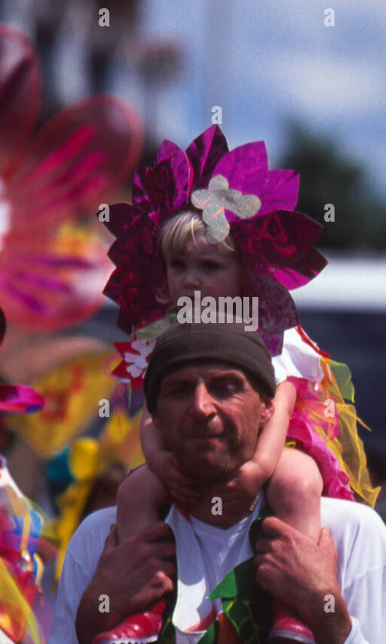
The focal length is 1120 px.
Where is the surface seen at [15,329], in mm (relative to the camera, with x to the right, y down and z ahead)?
(-631, 27, 4006)

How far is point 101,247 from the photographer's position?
419cm

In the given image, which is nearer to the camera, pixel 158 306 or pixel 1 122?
pixel 158 306

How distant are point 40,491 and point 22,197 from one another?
0.93 meters

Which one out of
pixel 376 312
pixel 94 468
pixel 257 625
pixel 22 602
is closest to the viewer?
pixel 257 625

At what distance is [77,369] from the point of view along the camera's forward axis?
149 inches

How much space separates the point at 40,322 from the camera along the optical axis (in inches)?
141

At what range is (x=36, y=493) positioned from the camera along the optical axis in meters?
3.58

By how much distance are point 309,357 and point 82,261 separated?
5.70ft

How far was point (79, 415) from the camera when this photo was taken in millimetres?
3746

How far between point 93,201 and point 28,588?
5.20 feet

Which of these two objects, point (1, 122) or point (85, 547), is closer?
point (85, 547)

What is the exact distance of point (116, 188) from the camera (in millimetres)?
3820

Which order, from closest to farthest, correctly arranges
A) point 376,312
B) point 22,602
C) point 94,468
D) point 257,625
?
point 257,625, point 22,602, point 94,468, point 376,312

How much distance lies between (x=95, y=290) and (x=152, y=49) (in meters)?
17.9

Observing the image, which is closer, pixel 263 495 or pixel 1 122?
pixel 263 495

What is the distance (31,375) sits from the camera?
12.8 ft

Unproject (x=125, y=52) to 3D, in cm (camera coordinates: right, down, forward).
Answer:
(-126, -498, 2094)

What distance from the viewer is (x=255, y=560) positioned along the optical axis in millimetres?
1812

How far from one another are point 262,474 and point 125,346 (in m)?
0.37

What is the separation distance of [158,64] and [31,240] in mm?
18008

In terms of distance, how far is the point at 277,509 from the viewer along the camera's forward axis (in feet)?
6.06

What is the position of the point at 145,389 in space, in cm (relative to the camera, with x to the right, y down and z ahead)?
(-8, 11, 188)
